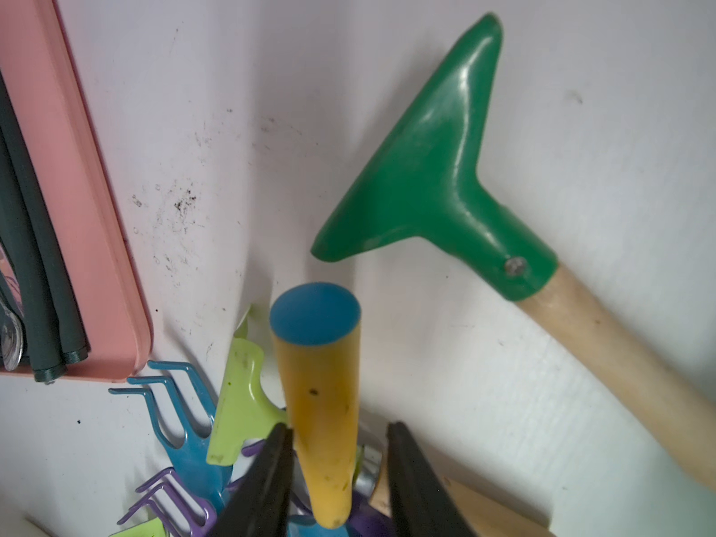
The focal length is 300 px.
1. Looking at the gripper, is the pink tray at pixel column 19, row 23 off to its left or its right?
left
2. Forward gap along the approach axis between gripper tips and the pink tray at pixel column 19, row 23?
15.4 centimeters
